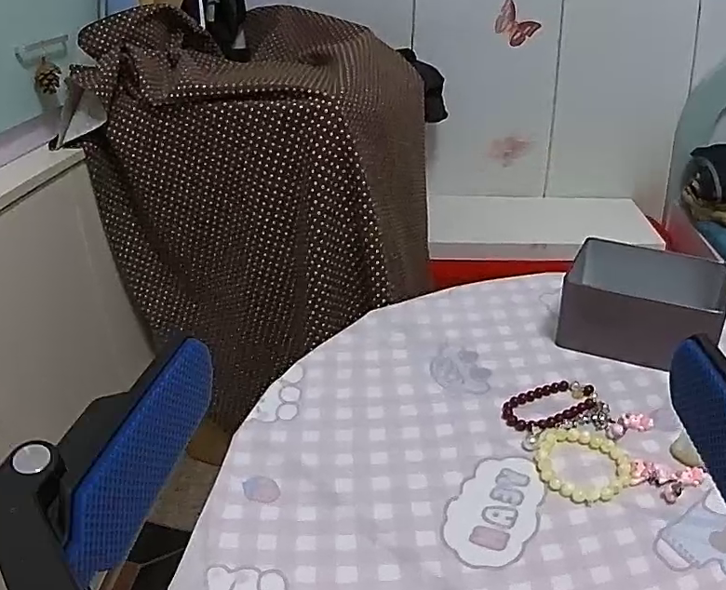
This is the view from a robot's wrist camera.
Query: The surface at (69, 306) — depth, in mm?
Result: 844 mm.
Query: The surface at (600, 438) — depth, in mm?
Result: 389 mm.
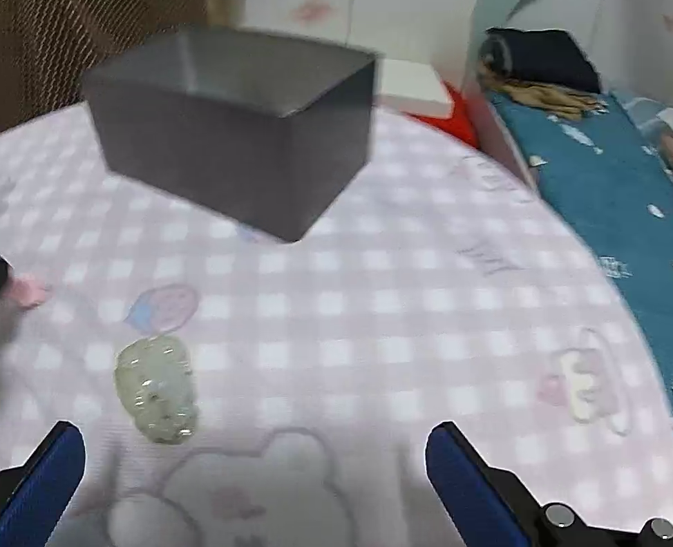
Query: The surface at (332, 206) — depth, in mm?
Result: 222 mm.
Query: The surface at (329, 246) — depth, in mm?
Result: 203 mm.
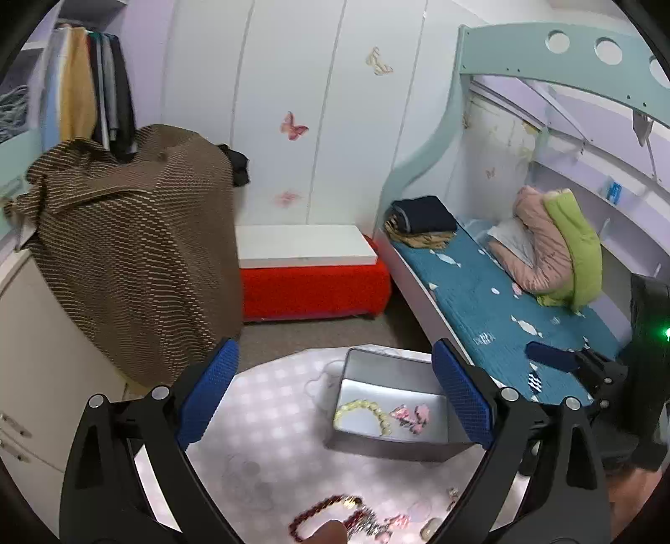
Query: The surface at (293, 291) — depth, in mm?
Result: 1093 mm.
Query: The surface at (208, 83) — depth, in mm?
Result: 776 mm.
